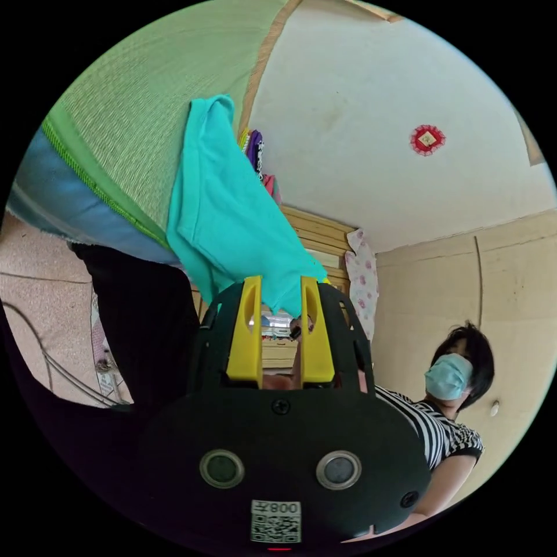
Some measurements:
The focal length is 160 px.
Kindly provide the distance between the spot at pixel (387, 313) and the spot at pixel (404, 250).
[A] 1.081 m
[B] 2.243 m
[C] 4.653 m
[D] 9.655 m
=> [A]
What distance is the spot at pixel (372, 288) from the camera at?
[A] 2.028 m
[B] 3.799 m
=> [A]
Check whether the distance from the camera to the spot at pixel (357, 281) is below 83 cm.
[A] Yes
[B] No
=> [B]
